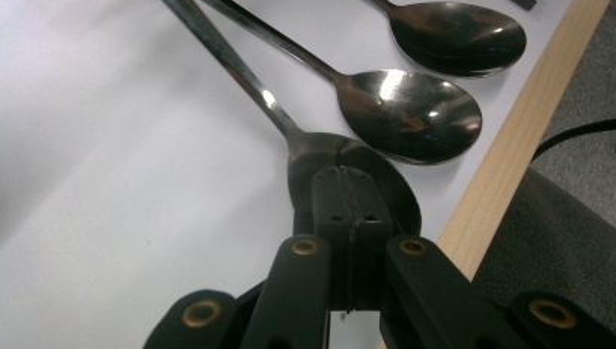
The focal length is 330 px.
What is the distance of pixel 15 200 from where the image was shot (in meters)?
0.102

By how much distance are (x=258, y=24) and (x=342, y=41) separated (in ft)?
0.112

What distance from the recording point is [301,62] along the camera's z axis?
12.7 cm

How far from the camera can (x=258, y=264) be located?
107mm

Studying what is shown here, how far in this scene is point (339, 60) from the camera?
13.0cm

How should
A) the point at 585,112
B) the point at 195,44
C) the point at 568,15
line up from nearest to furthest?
the point at 195,44 < the point at 568,15 < the point at 585,112

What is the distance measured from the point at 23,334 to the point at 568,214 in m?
0.291

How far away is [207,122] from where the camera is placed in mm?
116

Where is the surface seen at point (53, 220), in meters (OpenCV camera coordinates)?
(-0.080, 0.015, 0.102)

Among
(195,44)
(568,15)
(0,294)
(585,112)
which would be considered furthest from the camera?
(585,112)

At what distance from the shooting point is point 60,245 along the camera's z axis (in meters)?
0.101

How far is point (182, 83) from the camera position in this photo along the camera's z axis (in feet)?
0.390

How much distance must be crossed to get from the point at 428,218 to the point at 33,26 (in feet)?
0.521

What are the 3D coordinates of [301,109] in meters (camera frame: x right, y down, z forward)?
(-0.002, -0.024, 0.122)

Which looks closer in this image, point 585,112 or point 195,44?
point 195,44

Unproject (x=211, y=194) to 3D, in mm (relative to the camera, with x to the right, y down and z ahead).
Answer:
(-33, 7, 110)

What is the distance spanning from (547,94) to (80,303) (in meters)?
0.192

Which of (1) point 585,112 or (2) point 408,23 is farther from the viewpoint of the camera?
(1) point 585,112

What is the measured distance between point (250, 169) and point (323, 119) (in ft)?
0.107

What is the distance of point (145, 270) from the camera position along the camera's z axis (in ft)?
0.334

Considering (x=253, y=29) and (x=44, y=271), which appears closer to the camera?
(x=44, y=271)

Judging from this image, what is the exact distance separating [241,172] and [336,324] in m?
0.059

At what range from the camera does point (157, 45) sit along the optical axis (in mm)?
122
